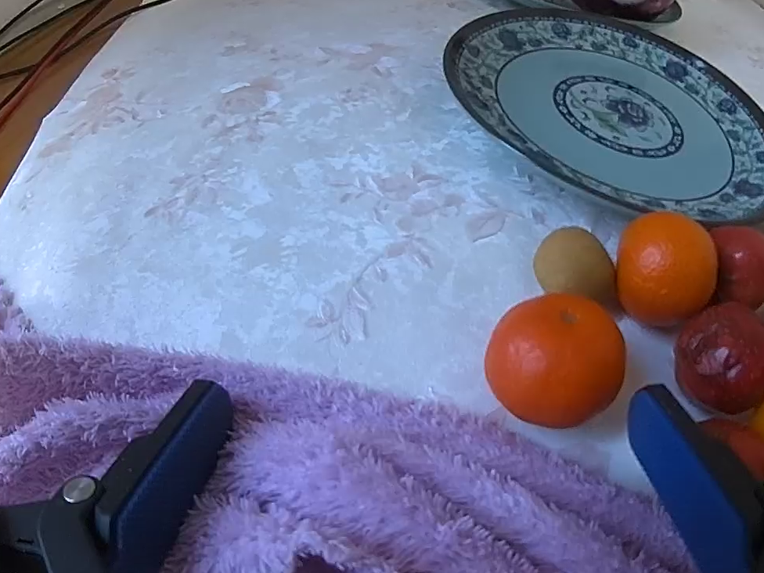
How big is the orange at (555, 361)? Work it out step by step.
Actual size ≈ 3.2 cm
Opposite edges: (540, 425), (572, 294)
Size in the image = √((572 - 540)² + (425 - 294)²) = 135 px
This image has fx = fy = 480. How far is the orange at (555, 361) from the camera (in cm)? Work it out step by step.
Distance from the camera = focal length · actual size / size in the image = 480 · 3.2 / 135 = 11.4 cm
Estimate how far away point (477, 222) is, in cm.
16.5
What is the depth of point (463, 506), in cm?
8.9
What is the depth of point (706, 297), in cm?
12.3
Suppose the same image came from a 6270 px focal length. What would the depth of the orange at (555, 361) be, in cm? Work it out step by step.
Distance from the camera = focal length · actual size / size in the image = 6270 · 3.2 / 135 = 148.6 cm
